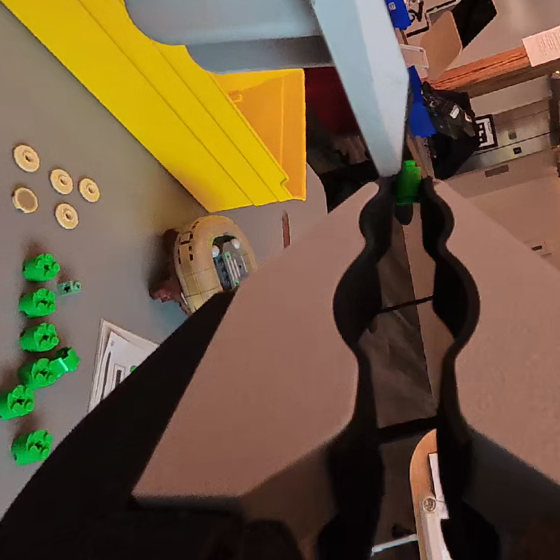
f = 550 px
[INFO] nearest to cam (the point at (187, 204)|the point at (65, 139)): point at (65, 139)
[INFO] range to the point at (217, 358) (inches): 3.5
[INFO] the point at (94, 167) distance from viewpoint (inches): 18.0
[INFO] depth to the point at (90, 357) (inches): 16.2
